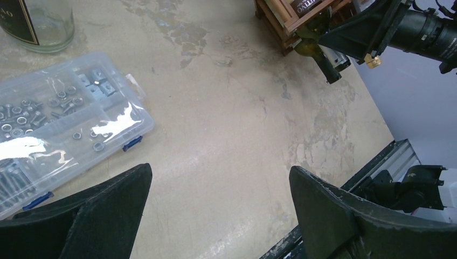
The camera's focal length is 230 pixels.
As seen in the photo, from the bottle seen at column 35, row 20 the gripper is off to the right.
Compared with the label seen at column 16, row 24, the jaws are further to the right in the image.
